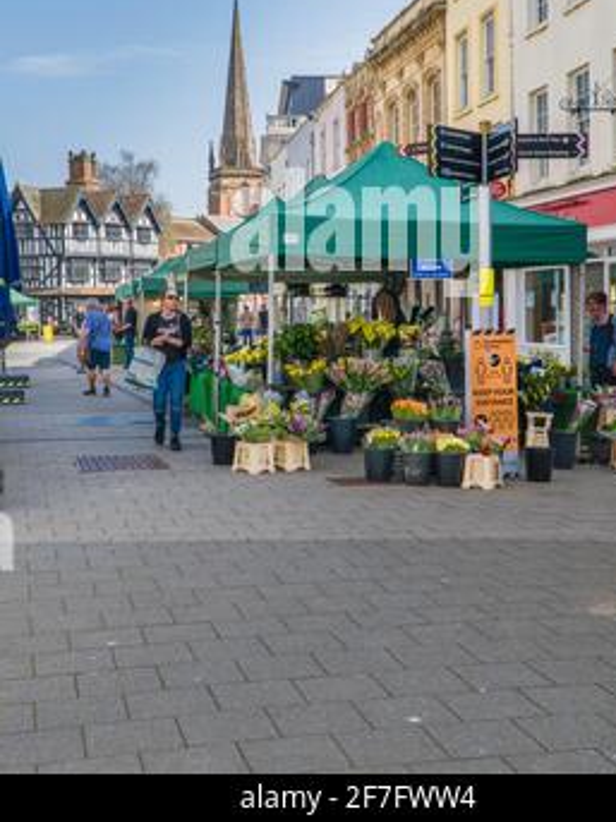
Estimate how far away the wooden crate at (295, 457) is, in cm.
1080.5
